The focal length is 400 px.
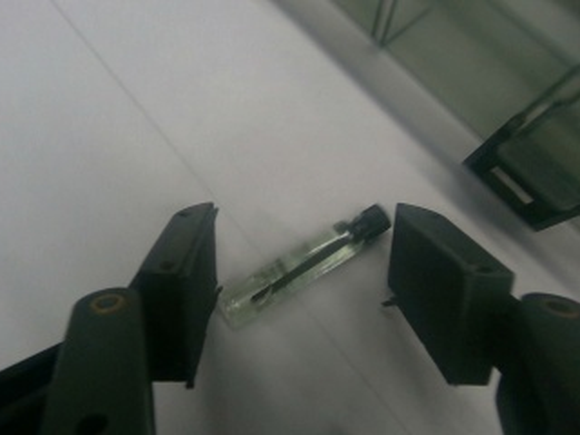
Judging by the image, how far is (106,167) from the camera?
12.3 centimetres

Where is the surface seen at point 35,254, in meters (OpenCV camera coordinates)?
(-0.079, 0.011, 0.117)

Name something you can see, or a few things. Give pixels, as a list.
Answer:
- small glass vial (307,263)

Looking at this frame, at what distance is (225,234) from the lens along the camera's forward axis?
11.7 cm

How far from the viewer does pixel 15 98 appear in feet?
0.42

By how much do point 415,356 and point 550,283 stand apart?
42 millimetres

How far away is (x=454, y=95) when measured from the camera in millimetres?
115

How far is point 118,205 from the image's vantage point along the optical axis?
0.393 feet

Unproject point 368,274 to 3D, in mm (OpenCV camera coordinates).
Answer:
(22, 16, 113)

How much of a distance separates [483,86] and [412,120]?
0.03 metres

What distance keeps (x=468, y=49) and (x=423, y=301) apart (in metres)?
0.06

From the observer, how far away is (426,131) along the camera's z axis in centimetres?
12.2

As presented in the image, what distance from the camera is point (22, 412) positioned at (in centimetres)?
5.6

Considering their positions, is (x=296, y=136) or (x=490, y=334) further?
(x=296, y=136)

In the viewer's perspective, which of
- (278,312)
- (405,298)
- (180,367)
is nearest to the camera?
(180,367)

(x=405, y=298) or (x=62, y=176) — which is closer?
(x=405, y=298)

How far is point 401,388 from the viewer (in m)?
0.11

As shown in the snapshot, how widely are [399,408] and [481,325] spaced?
0.05 meters
